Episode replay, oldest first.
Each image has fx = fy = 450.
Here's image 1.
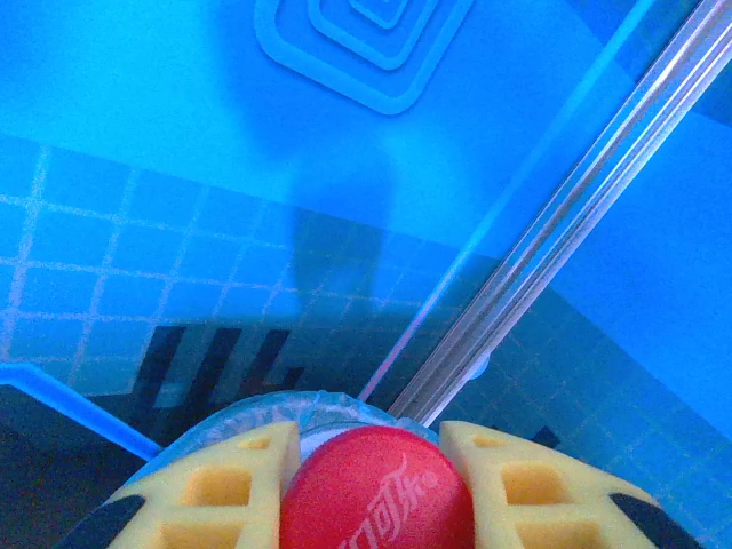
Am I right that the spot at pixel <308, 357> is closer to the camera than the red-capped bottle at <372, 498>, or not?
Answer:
nope
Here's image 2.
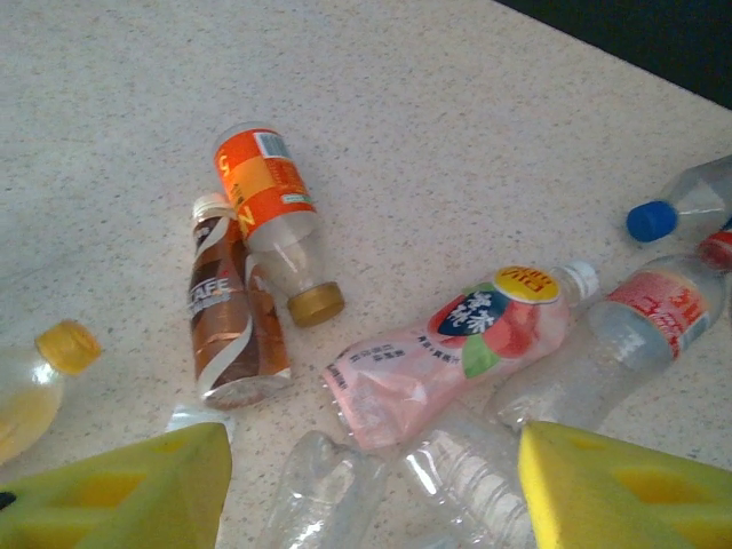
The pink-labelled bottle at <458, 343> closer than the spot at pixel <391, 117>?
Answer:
yep
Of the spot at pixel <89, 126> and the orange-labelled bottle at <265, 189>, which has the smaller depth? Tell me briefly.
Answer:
Going with the orange-labelled bottle at <265, 189>.
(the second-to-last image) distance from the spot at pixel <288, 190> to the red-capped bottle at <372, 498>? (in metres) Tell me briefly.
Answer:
Around 0.238 meters, point to point.
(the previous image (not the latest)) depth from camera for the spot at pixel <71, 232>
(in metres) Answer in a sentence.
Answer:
I'd say 0.228 meters.
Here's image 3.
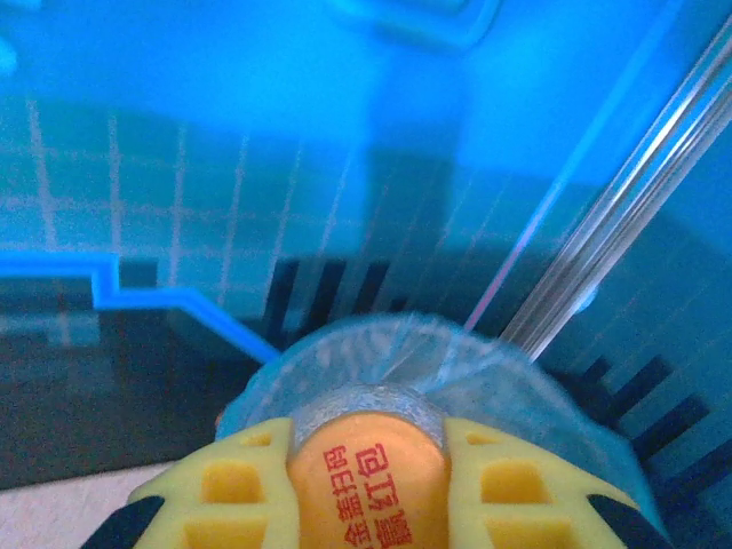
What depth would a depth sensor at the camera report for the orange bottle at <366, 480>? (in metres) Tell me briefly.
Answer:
0.070 meters or so.
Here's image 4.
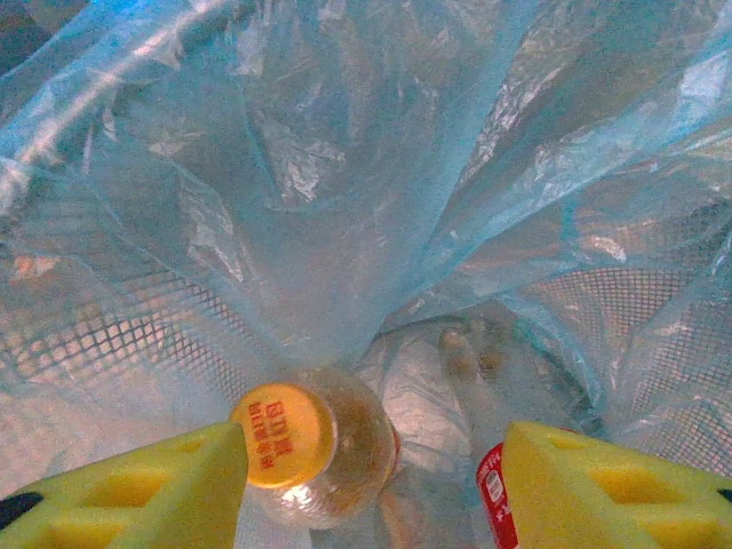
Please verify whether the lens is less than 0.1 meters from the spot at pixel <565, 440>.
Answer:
yep
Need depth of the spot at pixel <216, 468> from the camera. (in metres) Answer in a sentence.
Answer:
I'd estimate 0.077 meters.
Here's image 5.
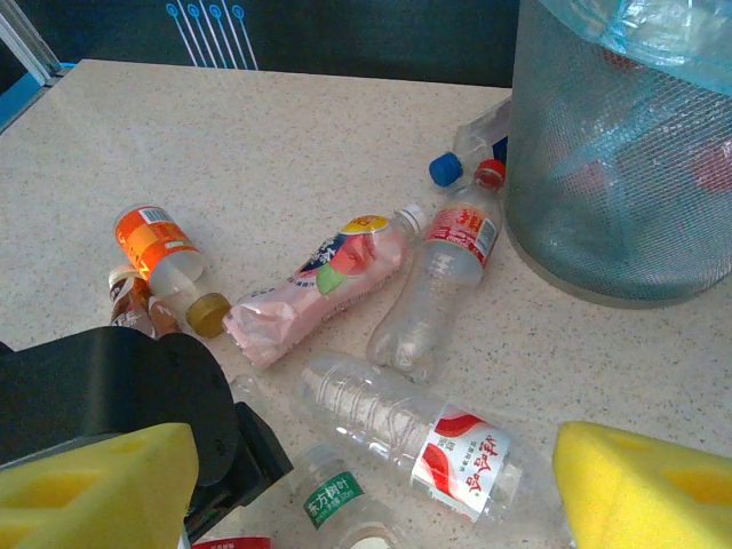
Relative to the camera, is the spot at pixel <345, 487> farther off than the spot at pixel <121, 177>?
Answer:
nope
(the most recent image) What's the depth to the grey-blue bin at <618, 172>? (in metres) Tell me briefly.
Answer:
Close to 0.284 meters.
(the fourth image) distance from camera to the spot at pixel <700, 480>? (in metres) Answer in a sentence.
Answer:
It's about 0.065 meters away.
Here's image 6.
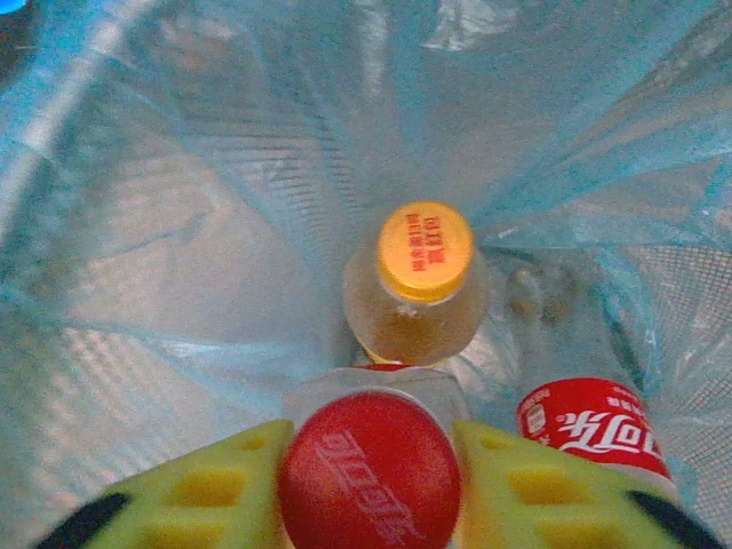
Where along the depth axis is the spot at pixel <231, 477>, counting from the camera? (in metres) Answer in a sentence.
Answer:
Its depth is about 0.070 meters.
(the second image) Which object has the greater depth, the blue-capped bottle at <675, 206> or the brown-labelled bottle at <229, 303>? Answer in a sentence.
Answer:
The blue-capped bottle is further away.
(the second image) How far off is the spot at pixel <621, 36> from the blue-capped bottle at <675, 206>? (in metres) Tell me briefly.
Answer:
Somewhere around 0.215 meters.
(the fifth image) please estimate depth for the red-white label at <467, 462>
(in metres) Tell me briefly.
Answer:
Estimated at 0.284 meters.
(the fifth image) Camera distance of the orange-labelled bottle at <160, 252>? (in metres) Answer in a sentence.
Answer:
Its depth is about 0.421 meters.
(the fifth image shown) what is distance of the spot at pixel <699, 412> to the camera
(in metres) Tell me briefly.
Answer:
0.339 meters from the camera.
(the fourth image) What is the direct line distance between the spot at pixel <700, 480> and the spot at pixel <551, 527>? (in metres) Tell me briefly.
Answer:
roughly 0.023 meters
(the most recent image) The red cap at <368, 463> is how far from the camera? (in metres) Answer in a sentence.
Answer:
It's 0.076 meters away.
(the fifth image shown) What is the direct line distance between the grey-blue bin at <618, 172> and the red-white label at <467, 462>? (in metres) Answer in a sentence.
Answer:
It's about 0.209 meters.
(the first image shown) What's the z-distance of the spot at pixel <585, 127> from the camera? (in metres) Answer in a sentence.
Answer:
It's about 0.383 meters away.
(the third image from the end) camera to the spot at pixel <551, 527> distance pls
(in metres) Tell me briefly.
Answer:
Approximately 0.071 meters.
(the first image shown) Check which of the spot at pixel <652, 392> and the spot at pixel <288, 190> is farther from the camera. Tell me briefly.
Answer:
The spot at pixel <652, 392>.
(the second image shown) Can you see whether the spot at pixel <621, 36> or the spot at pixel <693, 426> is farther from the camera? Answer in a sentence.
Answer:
I'd go with the spot at pixel <621, 36>.
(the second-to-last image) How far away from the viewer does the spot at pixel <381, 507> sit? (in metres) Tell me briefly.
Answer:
About 0.298 meters from the camera.
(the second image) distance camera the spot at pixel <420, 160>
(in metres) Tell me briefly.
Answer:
Roughly 0.409 meters from the viewpoint.
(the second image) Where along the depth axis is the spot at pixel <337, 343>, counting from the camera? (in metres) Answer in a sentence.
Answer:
It's about 0.340 meters away.
